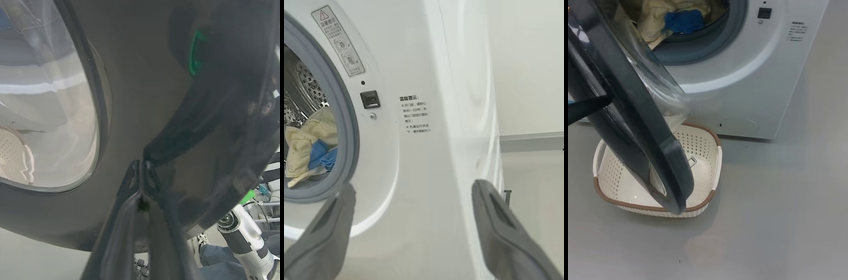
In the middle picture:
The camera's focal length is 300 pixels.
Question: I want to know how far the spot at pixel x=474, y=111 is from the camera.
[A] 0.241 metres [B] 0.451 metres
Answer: [B] 0.451 metres

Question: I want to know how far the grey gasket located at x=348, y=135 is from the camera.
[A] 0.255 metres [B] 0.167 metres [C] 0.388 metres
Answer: [C] 0.388 metres

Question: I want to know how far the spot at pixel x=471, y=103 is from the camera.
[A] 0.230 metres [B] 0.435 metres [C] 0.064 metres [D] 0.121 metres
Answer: [B] 0.435 metres

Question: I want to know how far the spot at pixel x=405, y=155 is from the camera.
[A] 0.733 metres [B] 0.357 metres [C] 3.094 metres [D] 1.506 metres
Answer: [B] 0.357 metres

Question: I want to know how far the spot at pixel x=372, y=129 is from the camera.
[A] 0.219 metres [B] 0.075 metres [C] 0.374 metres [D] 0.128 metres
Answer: [C] 0.374 metres

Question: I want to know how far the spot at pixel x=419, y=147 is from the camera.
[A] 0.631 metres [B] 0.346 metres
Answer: [B] 0.346 metres

